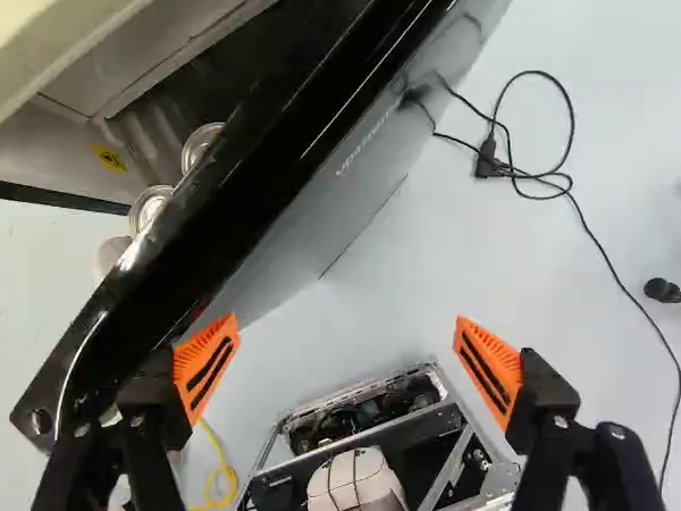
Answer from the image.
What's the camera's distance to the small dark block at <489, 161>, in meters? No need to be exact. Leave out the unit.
0.87

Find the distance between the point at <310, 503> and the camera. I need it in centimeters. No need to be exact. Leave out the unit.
48

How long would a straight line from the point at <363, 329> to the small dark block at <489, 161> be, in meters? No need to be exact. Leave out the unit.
0.68

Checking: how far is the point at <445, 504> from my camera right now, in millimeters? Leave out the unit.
380

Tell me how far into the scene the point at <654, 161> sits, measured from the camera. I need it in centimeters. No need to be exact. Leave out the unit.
84

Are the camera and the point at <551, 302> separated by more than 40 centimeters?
yes

